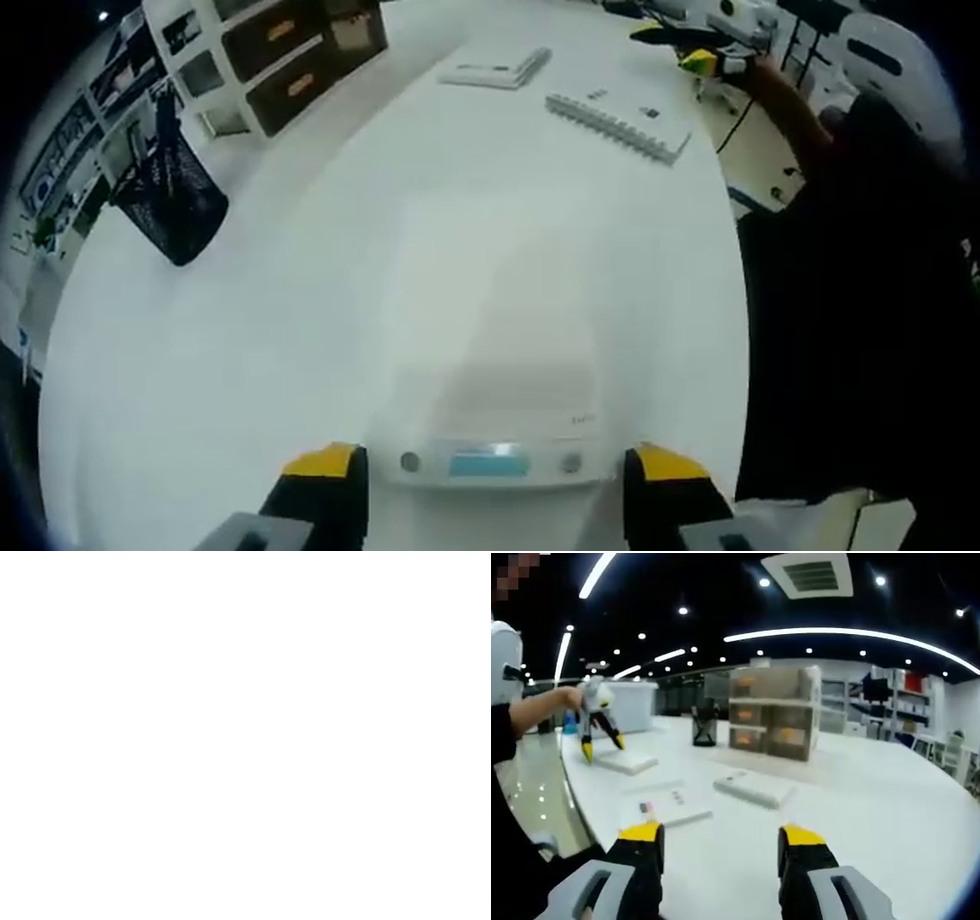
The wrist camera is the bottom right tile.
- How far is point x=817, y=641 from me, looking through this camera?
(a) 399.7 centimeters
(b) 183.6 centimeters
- a
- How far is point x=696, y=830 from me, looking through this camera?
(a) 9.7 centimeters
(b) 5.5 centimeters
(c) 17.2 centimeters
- c
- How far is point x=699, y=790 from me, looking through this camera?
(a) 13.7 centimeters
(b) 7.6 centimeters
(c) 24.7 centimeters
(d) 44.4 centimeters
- c
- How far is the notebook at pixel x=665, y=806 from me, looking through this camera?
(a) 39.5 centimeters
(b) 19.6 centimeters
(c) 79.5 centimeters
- b
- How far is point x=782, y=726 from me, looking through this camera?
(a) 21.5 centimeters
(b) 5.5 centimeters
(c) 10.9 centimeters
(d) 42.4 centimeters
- d
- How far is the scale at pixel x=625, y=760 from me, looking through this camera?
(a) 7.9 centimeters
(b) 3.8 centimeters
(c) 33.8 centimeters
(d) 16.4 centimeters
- c
